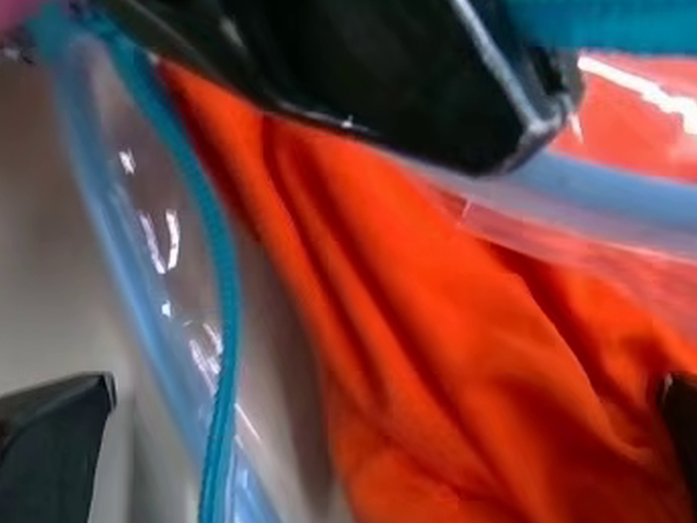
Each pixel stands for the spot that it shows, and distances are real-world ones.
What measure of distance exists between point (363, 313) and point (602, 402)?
0.104ft

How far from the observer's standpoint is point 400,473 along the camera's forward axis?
96 mm

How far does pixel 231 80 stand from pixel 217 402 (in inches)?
1.93

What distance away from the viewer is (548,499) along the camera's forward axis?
3.66 inches

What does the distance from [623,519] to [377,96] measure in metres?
0.060

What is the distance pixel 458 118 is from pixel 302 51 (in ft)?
0.042

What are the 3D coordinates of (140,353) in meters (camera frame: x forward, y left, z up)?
(0.112, 0.029, -0.013)

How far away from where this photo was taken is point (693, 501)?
0.088 metres

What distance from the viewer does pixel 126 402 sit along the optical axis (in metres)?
0.111

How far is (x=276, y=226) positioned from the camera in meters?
0.103

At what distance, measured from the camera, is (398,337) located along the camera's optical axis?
9.9 centimetres

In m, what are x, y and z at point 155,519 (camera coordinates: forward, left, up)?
(0.105, 0.026, -0.035)

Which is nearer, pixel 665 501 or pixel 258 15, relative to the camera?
pixel 258 15

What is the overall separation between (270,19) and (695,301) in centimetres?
7.2

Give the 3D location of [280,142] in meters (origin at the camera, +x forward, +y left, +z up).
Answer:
(0.106, 0.009, 0.015)

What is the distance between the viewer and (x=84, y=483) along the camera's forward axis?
0.085 metres

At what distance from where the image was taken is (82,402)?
0.281ft

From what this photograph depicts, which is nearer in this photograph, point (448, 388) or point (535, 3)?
point (535, 3)

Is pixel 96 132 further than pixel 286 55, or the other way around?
pixel 96 132

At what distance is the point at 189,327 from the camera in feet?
0.349
